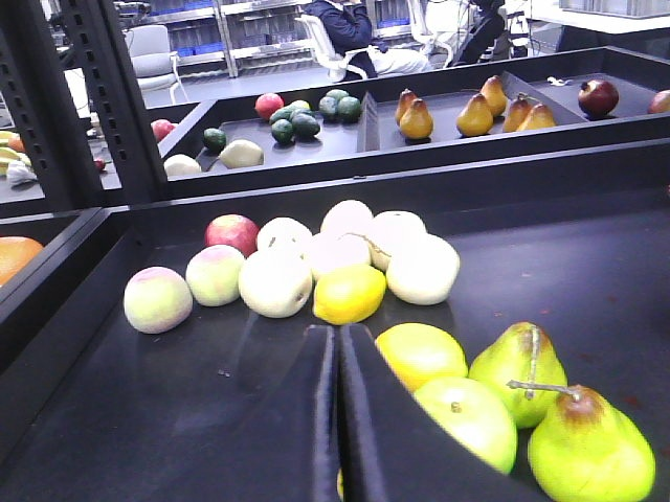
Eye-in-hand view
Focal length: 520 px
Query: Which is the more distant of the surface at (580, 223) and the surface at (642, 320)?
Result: the surface at (580, 223)
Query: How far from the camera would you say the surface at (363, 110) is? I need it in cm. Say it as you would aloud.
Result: one hundred thirty-one centimetres
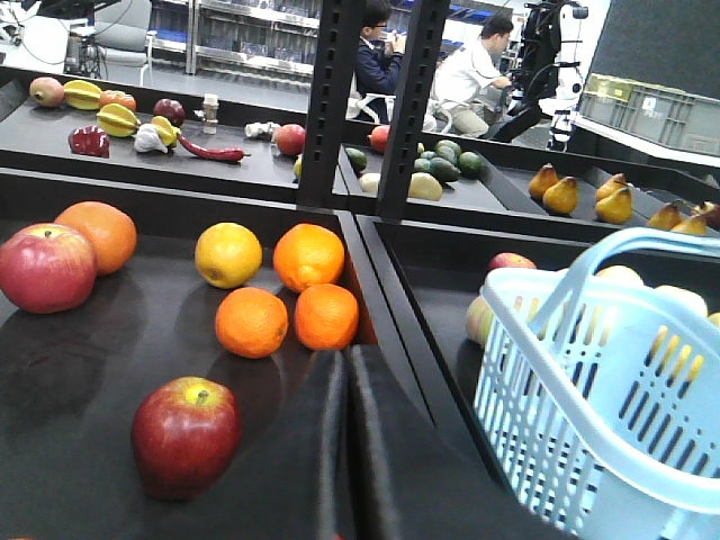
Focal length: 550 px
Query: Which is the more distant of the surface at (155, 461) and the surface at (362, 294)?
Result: the surface at (362, 294)
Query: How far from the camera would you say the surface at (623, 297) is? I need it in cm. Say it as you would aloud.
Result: fifty-six centimetres
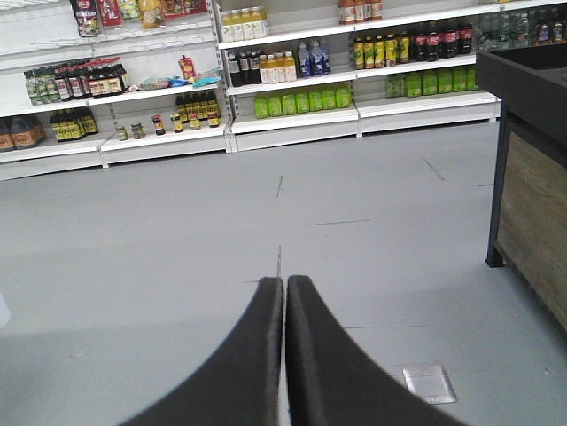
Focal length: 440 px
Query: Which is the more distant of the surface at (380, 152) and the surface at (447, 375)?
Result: the surface at (380, 152)
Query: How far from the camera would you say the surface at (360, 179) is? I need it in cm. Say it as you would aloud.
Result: two hundred forty-two centimetres
